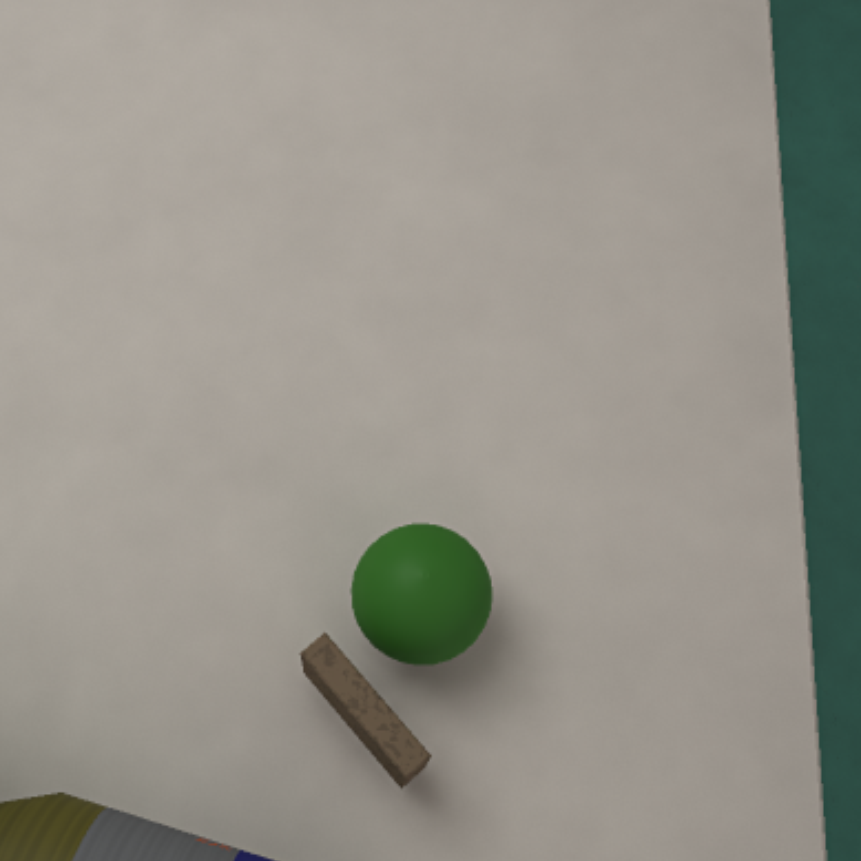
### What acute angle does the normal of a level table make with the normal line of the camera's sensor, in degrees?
23

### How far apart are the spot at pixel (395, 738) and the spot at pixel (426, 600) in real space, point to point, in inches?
1.9

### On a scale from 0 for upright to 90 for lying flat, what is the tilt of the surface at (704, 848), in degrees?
90

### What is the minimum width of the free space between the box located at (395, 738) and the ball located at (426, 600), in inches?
0.5

